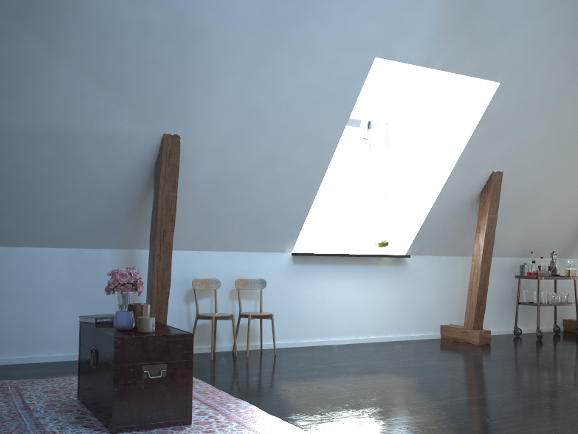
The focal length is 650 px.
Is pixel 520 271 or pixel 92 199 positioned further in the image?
pixel 520 271

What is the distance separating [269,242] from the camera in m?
6.41

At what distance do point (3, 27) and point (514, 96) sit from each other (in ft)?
14.8

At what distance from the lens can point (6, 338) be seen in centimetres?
535

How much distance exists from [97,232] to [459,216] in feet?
12.7

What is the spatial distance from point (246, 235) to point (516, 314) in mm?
3641

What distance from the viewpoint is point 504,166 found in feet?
22.7

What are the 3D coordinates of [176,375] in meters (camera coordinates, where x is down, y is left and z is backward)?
(0.84, 0.60, -3.48)

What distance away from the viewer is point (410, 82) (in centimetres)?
621

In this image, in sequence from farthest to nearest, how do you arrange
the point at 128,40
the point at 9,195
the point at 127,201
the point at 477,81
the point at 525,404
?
the point at 477,81
the point at 127,201
the point at 9,195
the point at 128,40
the point at 525,404

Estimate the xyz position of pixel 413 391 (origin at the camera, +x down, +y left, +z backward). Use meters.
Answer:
(1.20, -0.86, -4.45)

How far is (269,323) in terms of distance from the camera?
6.46m

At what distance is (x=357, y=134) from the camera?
511 inches

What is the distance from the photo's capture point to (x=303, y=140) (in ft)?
18.9

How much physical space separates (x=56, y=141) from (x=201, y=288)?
1.86 meters

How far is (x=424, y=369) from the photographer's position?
535cm

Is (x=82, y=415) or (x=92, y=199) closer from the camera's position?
(x=82, y=415)

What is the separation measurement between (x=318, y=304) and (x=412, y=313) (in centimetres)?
124

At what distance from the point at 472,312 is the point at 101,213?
4.03m

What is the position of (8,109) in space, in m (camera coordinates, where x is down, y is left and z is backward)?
(-0.75, 1.96, -4.67)

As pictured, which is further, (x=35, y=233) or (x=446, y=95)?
(x=446, y=95)

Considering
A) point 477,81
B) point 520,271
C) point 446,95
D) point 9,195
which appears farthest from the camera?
point 520,271

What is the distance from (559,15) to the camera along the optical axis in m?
5.88
